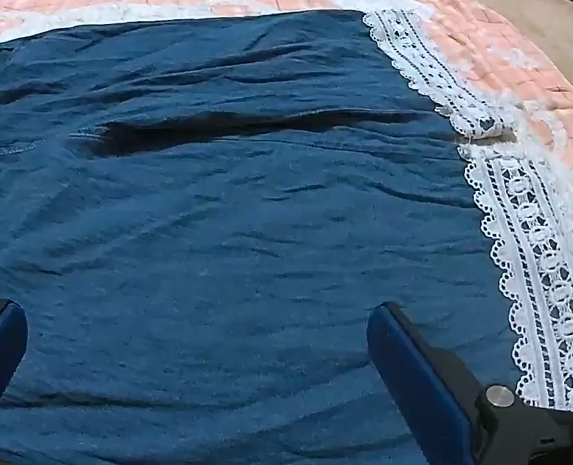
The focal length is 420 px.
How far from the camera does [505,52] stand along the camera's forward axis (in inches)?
15.78

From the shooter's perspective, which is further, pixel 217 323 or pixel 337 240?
pixel 337 240

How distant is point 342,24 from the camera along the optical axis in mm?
378

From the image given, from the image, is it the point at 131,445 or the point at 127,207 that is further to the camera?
the point at 127,207

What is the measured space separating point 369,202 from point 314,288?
0.203 feet

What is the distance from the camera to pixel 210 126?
0.820 ft

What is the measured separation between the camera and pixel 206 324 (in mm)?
176

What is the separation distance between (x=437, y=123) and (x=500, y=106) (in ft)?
0.286

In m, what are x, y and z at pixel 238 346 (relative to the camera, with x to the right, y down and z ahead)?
(-0.019, 0.048, 0.172)

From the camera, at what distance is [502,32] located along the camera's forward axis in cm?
44.1

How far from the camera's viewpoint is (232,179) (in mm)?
228

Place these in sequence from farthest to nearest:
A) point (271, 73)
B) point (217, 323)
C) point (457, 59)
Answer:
point (457, 59) > point (271, 73) > point (217, 323)

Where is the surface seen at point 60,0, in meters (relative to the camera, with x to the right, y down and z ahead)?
(-0.272, -0.290, 0.412)

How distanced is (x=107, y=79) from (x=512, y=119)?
0.329 m

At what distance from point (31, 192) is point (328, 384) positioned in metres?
0.177

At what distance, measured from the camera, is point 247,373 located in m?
0.165

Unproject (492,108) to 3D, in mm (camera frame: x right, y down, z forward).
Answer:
(173, -94, 307)

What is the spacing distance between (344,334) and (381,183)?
0.096 metres

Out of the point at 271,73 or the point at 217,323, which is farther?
the point at 271,73

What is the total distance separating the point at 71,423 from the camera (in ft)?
0.467

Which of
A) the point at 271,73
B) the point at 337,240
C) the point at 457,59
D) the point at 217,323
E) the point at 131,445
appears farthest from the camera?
the point at 457,59

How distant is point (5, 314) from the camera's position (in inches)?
3.32

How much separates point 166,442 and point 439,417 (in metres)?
0.111
